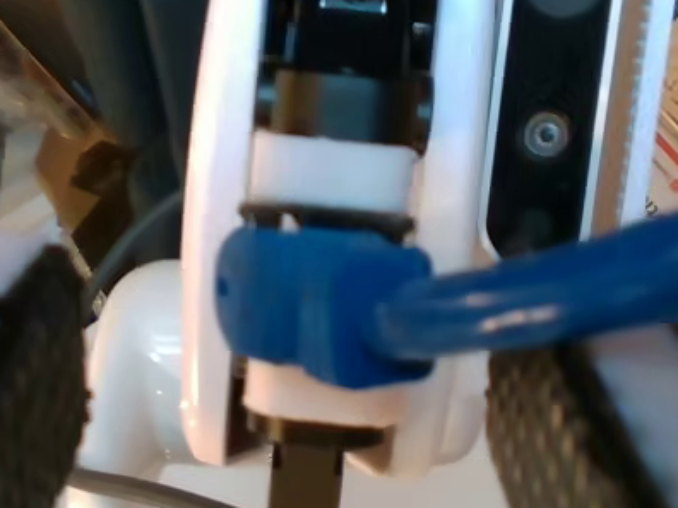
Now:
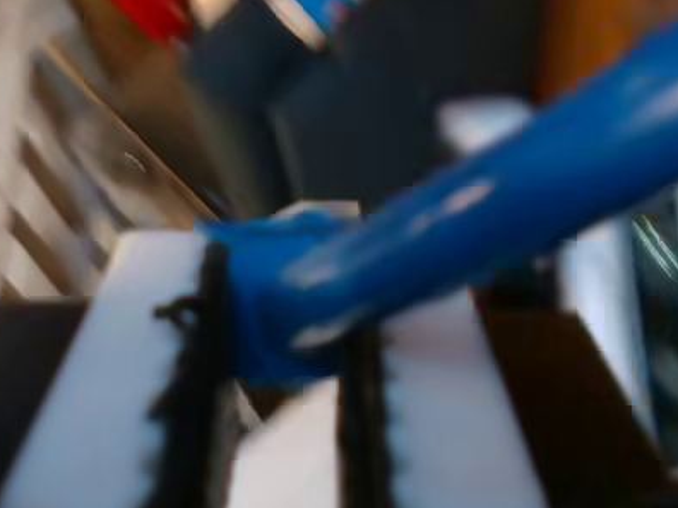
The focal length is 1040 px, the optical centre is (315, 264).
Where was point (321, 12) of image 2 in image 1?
out of view
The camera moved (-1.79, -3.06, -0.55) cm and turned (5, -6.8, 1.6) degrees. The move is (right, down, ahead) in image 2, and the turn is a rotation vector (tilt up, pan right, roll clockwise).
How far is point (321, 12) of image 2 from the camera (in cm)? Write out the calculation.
Same point in image 1: out of view, so can't triangulate
Estimated depth ≈ 184.6 cm
